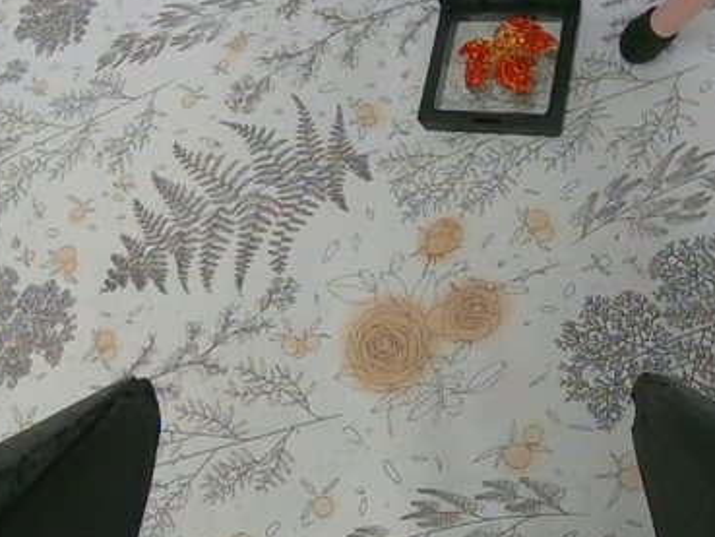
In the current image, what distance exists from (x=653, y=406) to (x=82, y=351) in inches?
14.19

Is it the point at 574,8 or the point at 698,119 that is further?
the point at 574,8

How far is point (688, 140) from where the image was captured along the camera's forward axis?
1.207ft

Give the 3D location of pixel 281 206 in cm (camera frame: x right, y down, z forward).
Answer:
(-3.8, -3.1, 42.9)

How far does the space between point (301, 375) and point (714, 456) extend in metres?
0.298

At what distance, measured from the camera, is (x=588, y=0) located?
408 millimetres

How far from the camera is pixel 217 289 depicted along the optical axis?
1.394 ft

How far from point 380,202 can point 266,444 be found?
0.418 feet

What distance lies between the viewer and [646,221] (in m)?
0.363

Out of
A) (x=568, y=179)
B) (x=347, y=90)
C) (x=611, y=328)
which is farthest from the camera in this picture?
(x=347, y=90)

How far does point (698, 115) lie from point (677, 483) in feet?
0.942

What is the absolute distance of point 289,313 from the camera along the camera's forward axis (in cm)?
40.7

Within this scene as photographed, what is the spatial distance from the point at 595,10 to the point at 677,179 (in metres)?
0.098

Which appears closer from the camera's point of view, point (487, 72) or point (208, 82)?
point (487, 72)

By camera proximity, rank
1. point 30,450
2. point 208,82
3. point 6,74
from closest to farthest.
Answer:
point 30,450, point 208,82, point 6,74

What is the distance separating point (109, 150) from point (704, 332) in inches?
12.94

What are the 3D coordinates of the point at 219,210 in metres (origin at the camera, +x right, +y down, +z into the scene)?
(-0.071, -0.030, 0.441)

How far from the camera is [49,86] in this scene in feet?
1.679

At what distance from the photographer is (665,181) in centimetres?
36.6

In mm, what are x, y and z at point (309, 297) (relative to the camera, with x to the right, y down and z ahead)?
(-23, 14, 407)

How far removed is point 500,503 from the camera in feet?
1.133

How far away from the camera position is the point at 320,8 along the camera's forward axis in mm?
462

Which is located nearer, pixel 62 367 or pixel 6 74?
pixel 62 367
